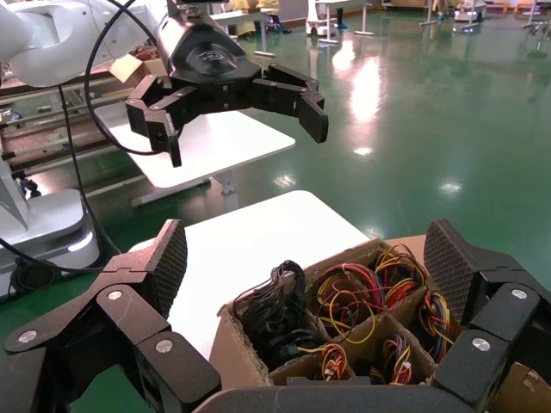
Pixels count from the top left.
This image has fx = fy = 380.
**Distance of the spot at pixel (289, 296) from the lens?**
approx. 0.478 m

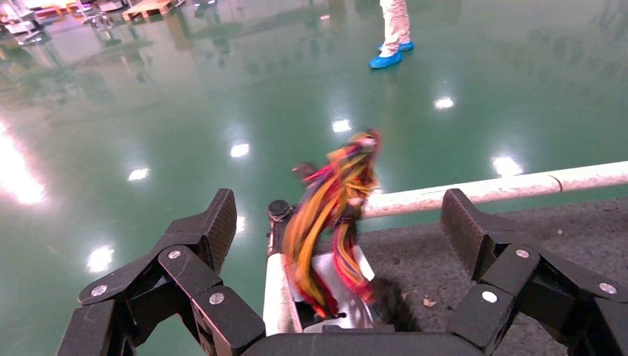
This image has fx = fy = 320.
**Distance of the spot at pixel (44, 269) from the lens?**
approx. 1.580 m

